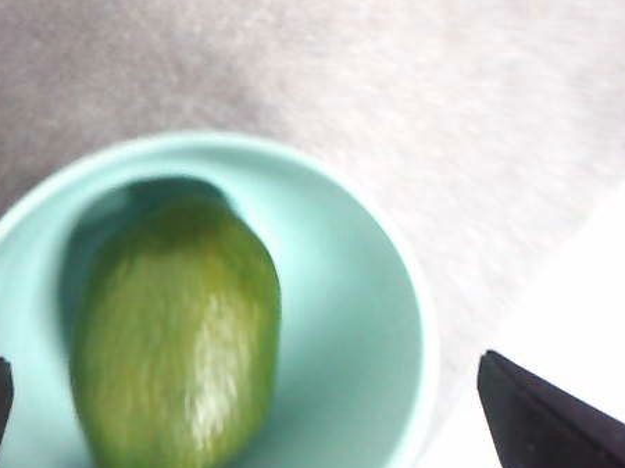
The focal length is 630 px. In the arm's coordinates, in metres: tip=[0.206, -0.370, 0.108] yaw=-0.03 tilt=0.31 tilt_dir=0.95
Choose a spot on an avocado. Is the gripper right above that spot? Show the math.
Avocado: pixel (175, 343)
Spot straight below the gripper: (226, 321)
Offset right in the image ≈ -0.013 m
Offset up in the image ≈ -0.005 m
Image right, in the arm's axes = (cos(yaw), sin(yaw)) = (cos(-0.03), sin(-0.03)) = (1.000, -0.030)
Image up, in the arm's axes = (-sin(yaw), cos(yaw)) = (0.030, 1.000)
Move = offset right × image right + offset up × image up = -0.013 × (1.000, -0.030) + (-0.005) × (0.030, 1.000) = (-0.013, -0.005) m
New position = tip + move = (0.206, -0.370) + (-0.013, -0.005) = (0.193, -0.375) m
Distance to move = √((-0.013)² + (-0.005)²) = 0.014 m
Lined up (within 0.02 m)? 0.014 < 0.02, so yes
